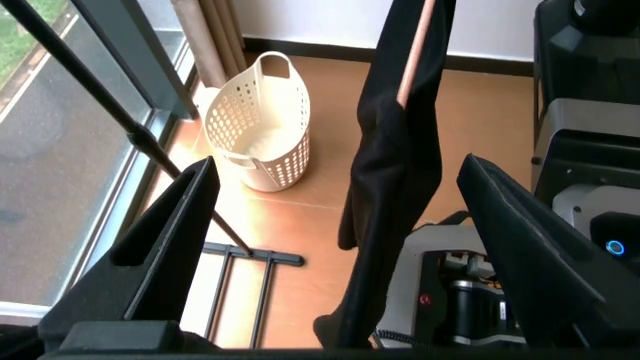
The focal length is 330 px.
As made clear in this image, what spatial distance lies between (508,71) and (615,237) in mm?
1386

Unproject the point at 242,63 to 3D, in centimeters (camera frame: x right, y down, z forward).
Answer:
(-35.9, -55.9, 153.7)

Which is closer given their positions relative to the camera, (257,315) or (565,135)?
(565,135)

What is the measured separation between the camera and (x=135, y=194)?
1.30 metres

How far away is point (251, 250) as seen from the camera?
1.21 m

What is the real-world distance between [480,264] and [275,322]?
2.296 feet

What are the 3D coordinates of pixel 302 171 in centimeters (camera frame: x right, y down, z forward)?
(-6.2, -3.8, 130.8)

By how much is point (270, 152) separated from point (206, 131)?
34.2 centimetres

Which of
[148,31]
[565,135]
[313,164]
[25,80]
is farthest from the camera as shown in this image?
[313,164]

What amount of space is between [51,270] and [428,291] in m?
1.20

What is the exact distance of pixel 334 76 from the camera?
5.213 feet

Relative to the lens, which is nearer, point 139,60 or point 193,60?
point 139,60

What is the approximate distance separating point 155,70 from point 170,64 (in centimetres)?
6.1

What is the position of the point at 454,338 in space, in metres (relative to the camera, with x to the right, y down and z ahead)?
(0.378, 0.437, 0.892)

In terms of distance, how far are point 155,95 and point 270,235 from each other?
747 mm

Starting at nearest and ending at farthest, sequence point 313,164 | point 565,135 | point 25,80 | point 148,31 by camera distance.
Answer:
point 565,135 → point 25,80 → point 148,31 → point 313,164

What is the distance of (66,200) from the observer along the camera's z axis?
3.492ft

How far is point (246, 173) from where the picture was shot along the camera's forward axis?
46.32 inches

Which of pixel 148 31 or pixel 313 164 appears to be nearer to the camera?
pixel 148 31

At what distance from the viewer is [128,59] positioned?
116.2cm

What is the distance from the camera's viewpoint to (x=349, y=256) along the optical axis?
3.977ft

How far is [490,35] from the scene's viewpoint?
4.461 ft

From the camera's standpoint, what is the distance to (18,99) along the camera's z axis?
2.845 ft
